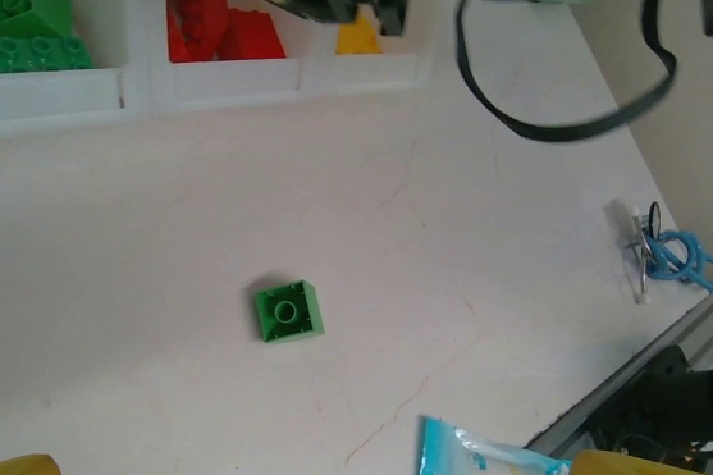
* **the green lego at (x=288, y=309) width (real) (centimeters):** 3.6
